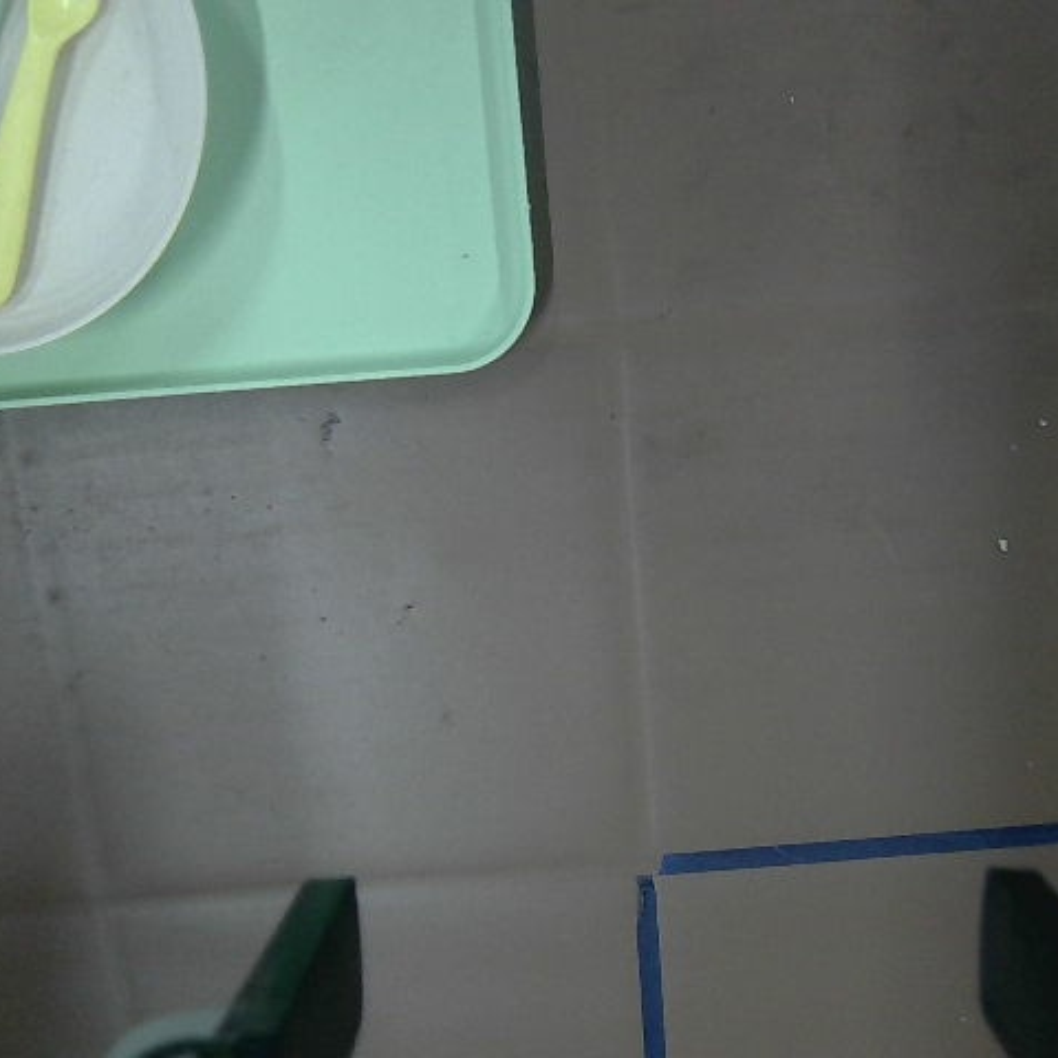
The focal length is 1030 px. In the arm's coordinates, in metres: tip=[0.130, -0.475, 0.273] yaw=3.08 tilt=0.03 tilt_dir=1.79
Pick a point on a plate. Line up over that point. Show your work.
Plate: at (102, 199)
Where the gripper would land: (613, 576)
Gap right in the image ≈ -0.198 m
Gap up in the image ≈ 0.157 m
Image right, in the arm's axes = (cos(yaw), sin(yaw)) = (cos(3.08), sin(3.08)) = (-0.998, 0.062)
Image up, in the arm's axes = (-sin(yaw), cos(yaw)) = (-0.062, -0.998)
Move = gap right × image right + gap up × image up = -0.198 × (-0.998, 0.062) + 0.157 × (-0.062, -0.998) = (0.188, -0.169) m
Goal = tip + move = (0.130, -0.475) + (0.188, -0.169) = (0.318, -0.644) m
Length of the move = √(0.188² + (-0.169)²) = 0.253 m
Already lined up (within 0.02 m)? 0.253 ≥ 0.02, so no
